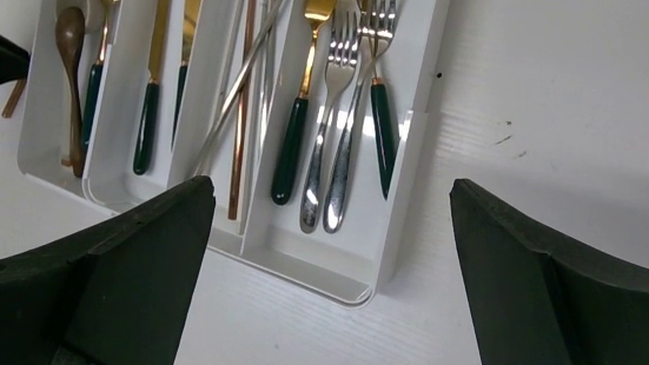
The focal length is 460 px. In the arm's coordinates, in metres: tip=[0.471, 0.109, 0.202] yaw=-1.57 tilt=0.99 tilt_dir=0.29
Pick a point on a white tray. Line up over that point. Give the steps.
White tray: pixel (342, 266)
Spot straight below the gripper: (446, 171)
Error right in the picture ≈ -0.076 m
Error up in the picture ≈ -0.071 m
Picture right, in the arm's axes = (cos(yaw), sin(yaw)) = (cos(-1.57), sin(-1.57)) = (0.001, -1.000)
Picture up, in the arm's axes = (-sin(yaw), cos(yaw)) = (1.000, 0.001)
Move = error right × picture right + error up × picture up = -0.076 × (0.001, -1.000) + (-0.071) × (1.000, 0.001) = (-0.071, 0.076) m
Target = tip + move = (0.471, 0.109) + (-0.071, 0.076) = (0.400, 0.185) m
Length of the move = √((-0.071)² + 0.076²) = 0.104 m
Lined up to begin with (within 0.02 m)? 0.104 ≥ 0.02, so no
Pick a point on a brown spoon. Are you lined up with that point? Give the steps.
Brown spoon: pixel (70, 25)
Spot straight below the gripper: (446, 171)
Error right in the picture ≈ -0.331 m
Error up in the picture ≈ 0.127 m
Picture right, in the arm's axes = (cos(yaw), sin(yaw)) = (cos(-1.57), sin(-1.57)) = (0.001, -1.000)
Picture up, in the arm's axes = (-sin(yaw), cos(yaw)) = (1.000, 0.001)
Move = error right × picture right + error up × picture up = -0.331 × (0.001, -1.000) + 0.127 × (1.000, 0.001) = (0.127, 0.331) m
Target = tip + move = (0.471, 0.109) + (0.127, 0.331) = (0.598, 0.440) m
Length of the move = √(0.127² + 0.331²) = 0.355 m
Lined up (within 0.02 m)? 0.355 ≥ 0.02, so no
